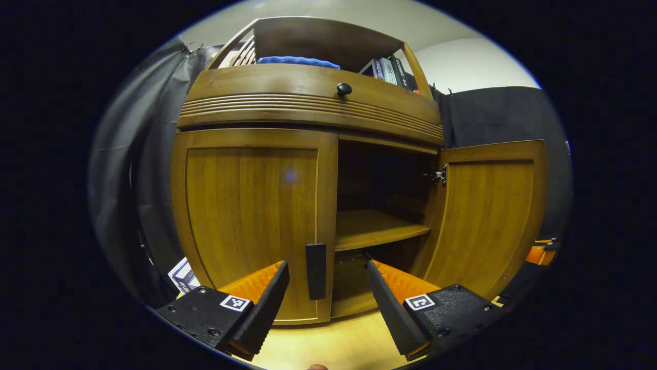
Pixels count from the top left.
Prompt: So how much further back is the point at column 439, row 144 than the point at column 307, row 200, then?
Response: about 54 millimetres

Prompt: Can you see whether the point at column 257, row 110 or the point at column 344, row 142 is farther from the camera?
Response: the point at column 344, row 142

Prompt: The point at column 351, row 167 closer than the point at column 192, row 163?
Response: nope

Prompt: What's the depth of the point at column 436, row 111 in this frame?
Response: about 311 millimetres

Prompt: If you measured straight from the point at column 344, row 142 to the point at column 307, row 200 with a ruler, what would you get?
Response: about 129 millimetres

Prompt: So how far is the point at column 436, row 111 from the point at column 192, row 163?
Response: about 529 millimetres

